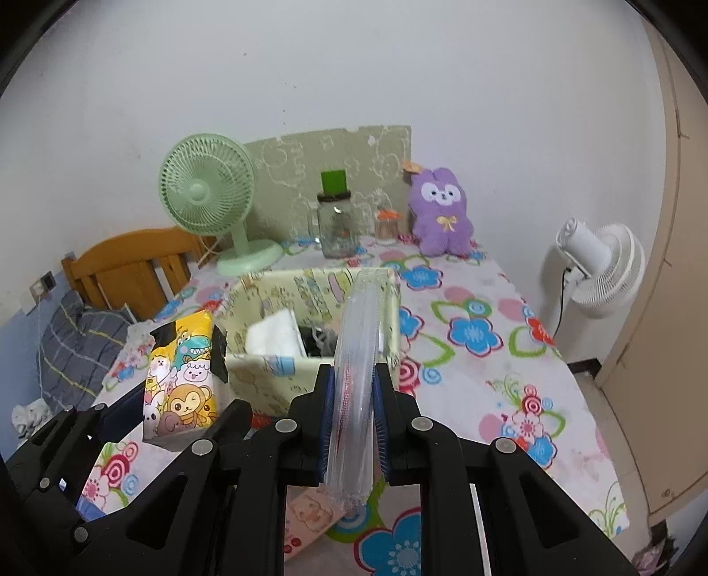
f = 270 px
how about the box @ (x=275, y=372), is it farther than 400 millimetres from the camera no
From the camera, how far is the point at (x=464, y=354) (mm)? 327 millimetres
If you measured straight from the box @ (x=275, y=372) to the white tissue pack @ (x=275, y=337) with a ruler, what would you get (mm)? 82 millimetres
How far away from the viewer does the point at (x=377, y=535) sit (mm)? 164 millimetres
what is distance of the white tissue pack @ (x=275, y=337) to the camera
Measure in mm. 294 millimetres
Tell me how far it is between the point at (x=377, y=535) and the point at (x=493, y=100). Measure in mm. 832 millimetres
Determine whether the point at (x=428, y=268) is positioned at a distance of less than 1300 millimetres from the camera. yes
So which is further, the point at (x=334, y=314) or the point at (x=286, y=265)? the point at (x=286, y=265)
